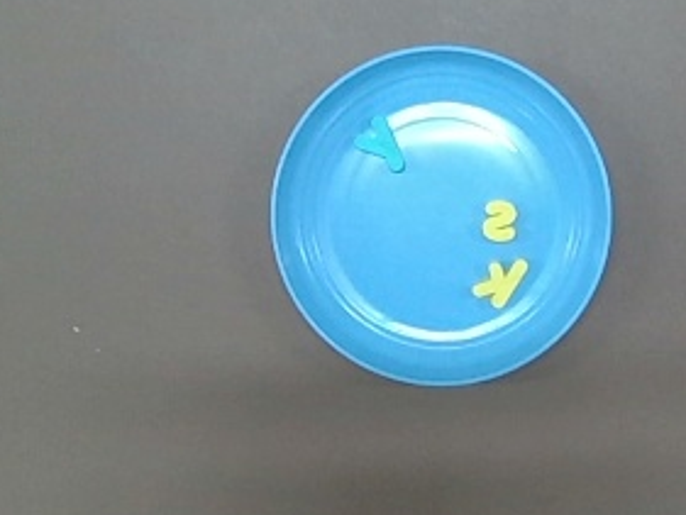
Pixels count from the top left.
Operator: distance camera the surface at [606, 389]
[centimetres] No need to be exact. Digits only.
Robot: 57
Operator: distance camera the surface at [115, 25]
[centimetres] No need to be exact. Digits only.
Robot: 58
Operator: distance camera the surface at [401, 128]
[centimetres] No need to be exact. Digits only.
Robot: 56
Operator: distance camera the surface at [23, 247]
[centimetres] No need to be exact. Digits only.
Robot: 60
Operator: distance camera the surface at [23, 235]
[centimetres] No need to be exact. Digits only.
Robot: 60
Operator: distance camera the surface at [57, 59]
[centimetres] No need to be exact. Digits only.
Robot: 59
